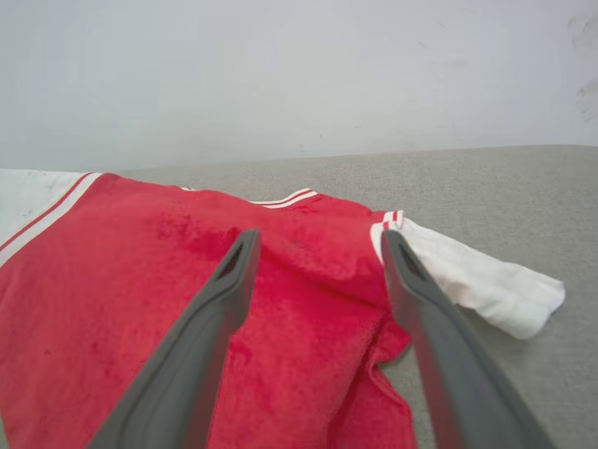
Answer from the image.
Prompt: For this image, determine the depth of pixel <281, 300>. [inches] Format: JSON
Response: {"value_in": 8.3}

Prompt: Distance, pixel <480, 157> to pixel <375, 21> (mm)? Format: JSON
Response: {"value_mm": 257}

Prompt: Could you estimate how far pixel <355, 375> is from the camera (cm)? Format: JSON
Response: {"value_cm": 16.9}

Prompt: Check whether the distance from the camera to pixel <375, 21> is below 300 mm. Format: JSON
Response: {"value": false}

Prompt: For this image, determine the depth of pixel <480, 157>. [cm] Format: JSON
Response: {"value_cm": 35.2}

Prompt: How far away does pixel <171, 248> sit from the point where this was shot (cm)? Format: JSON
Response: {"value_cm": 25.1}

